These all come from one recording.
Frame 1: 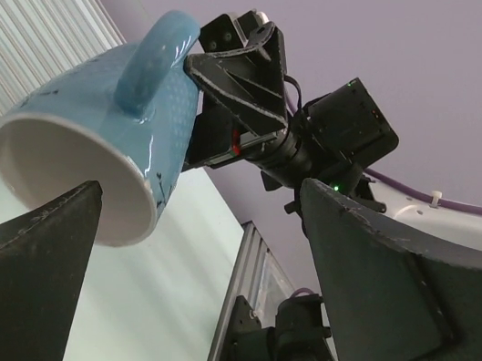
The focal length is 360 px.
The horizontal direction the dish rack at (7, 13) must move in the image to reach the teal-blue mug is right.
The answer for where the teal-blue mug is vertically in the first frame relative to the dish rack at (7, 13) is down.
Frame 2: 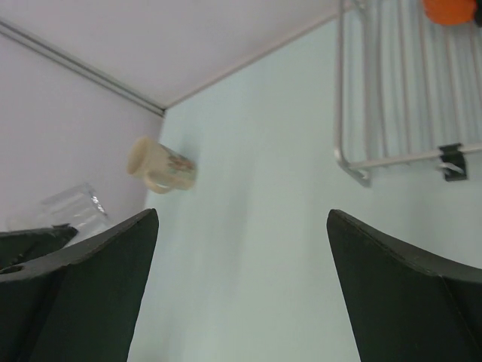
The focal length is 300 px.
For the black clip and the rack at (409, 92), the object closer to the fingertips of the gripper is the black clip.
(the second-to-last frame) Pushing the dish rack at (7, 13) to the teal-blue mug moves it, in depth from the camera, closer
